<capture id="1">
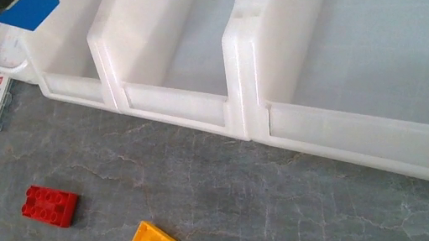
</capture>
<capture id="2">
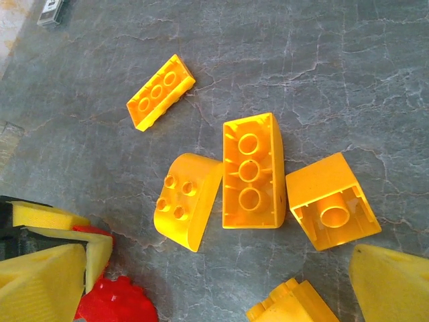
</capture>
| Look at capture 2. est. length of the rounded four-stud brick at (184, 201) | 2.4 inches |
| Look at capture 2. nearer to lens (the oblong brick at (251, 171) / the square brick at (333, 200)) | the square brick |
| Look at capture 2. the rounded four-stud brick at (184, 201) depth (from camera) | 6.6 inches |
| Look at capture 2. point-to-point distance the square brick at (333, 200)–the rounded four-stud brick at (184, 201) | 3.5 inches |
